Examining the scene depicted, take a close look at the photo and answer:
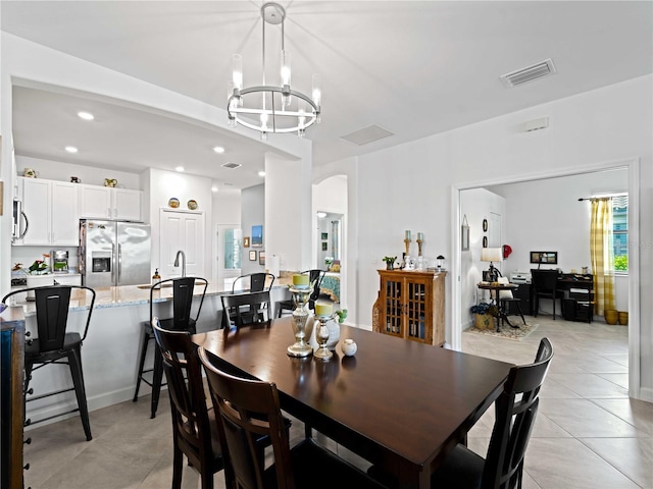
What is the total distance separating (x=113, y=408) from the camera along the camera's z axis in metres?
2.66

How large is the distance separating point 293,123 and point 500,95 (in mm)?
2218

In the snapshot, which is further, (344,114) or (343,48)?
(344,114)

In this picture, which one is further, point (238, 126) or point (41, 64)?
point (238, 126)

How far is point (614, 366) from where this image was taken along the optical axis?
363 centimetres

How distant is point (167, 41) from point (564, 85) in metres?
3.45

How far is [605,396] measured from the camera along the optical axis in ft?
9.52

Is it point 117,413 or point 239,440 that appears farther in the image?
point 117,413

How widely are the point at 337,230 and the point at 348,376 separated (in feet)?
29.9

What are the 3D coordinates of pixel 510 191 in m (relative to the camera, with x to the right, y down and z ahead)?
(4.15, -1.21, 7.24)

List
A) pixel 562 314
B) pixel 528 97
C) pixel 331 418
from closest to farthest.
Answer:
pixel 331 418
pixel 528 97
pixel 562 314

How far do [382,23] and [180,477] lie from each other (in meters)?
2.92

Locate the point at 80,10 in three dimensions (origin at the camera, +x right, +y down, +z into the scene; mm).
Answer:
(-1565, -1487, 2041)

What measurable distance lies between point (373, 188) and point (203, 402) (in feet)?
13.8

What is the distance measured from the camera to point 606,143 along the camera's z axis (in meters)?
3.04

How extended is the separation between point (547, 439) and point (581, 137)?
278 cm

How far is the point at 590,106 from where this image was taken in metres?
3.13

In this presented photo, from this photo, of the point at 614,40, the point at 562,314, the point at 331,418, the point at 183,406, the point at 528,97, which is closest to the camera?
the point at 331,418

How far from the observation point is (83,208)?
17.3ft

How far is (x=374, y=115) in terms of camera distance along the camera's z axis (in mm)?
3672

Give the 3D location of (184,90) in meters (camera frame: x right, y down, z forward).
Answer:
(-1.35, -1.47, 3.06)

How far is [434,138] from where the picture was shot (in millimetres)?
4340

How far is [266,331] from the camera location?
84.7 inches
